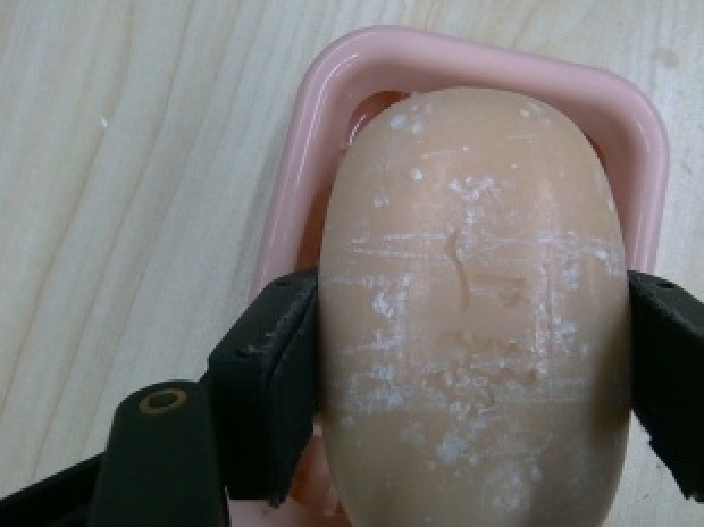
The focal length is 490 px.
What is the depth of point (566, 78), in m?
0.115
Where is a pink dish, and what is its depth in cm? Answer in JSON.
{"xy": [387, 62], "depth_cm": 11.8}
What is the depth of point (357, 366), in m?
0.075
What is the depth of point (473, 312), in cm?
7.4
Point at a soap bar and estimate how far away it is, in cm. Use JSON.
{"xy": [473, 289], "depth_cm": 7.4}
